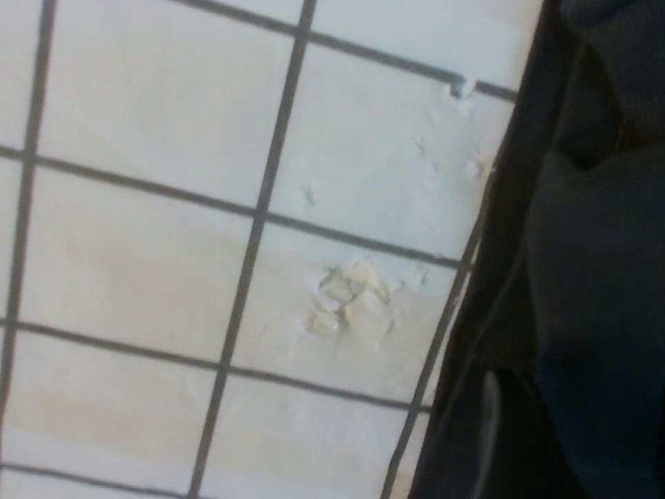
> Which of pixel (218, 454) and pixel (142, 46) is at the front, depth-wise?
Pixel (142, 46)
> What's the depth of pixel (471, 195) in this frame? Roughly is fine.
6 in
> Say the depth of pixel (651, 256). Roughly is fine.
5 in
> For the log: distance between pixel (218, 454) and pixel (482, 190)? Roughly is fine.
4 in
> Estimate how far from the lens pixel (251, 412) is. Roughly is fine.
6 in
